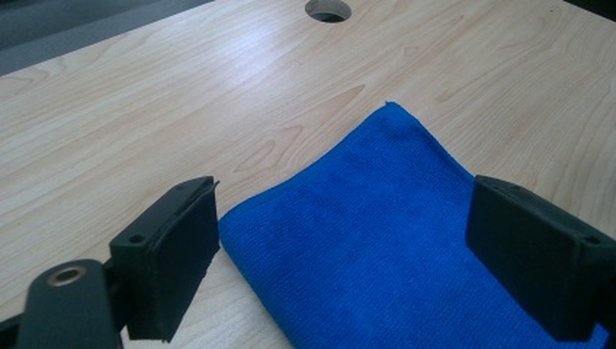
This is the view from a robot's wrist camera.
The surface at column 48, row 262 is at a depth of 0.168 m.
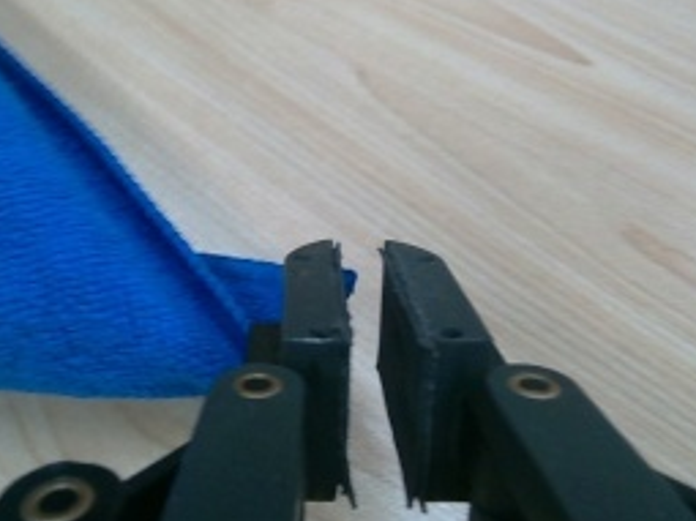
The surface at column 563, row 402 is at a depth of 0.069 m.
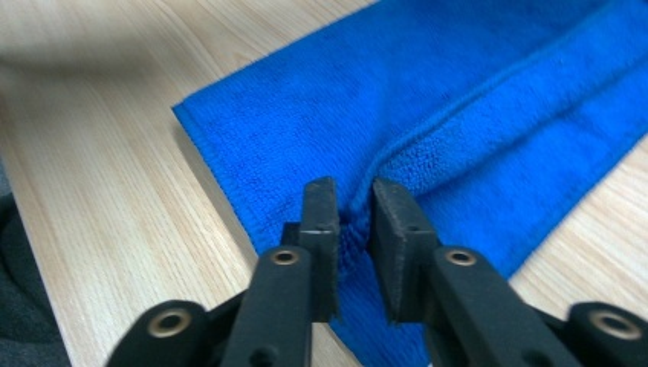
The surface at column 604, row 43 is at a depth of 0.178 m.
